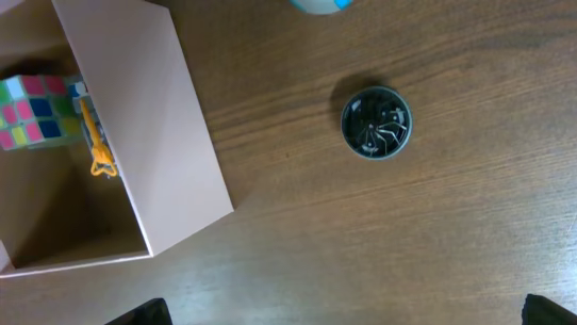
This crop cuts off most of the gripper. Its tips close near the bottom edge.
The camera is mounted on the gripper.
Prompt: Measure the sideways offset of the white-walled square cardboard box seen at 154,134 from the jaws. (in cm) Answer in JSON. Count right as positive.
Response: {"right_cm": -14.6}

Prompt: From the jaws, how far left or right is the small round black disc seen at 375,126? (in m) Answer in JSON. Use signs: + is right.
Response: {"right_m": 0.026}

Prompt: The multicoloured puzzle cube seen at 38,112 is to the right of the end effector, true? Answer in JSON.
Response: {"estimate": false}

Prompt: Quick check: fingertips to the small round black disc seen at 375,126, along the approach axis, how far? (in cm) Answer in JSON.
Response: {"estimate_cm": 17.9}

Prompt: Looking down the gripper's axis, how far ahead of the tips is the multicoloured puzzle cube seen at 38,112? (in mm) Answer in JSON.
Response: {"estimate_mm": 235}

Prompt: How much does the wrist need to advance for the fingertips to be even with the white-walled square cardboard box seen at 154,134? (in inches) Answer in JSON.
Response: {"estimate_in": 7.6}

